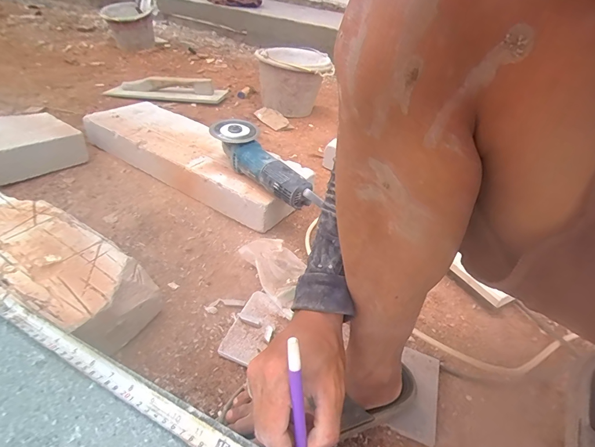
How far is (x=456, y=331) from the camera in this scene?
1.921 ft

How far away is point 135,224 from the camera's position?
706mm

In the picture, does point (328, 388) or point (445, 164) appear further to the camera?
point (328, 388)

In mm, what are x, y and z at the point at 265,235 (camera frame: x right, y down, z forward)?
(-67, 25, 716)

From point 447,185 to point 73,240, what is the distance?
1.717ft

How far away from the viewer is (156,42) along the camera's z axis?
2163mm

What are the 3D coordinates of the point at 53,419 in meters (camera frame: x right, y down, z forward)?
(-0.216, 0.173, 0.305)

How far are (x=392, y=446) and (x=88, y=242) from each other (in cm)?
50.1

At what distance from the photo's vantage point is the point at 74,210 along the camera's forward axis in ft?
2.409

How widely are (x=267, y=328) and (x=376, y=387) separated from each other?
198mm

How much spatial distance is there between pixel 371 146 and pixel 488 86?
0.067m

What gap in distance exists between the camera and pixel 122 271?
47.1 cm

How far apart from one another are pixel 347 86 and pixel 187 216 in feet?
2.068

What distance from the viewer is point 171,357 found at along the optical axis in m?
0.489

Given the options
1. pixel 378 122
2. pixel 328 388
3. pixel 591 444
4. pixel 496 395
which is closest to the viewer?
pixel 378 122

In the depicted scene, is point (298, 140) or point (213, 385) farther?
point (298, 140)

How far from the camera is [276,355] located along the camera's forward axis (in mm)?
277

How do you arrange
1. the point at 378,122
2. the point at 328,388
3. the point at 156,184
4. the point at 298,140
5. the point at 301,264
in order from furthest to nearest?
the point at 298,140 > the point at 156,184 > the point at 301,264 > the point at 328,388 > the point at 378,122

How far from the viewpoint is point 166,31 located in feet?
7.897

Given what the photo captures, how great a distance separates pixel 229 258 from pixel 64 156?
20.26 inches

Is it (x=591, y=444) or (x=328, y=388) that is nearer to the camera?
(x=328, y=388)

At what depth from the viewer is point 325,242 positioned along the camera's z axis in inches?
14.04

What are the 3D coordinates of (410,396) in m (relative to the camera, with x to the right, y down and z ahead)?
(0.145, 0.222, 0.443)
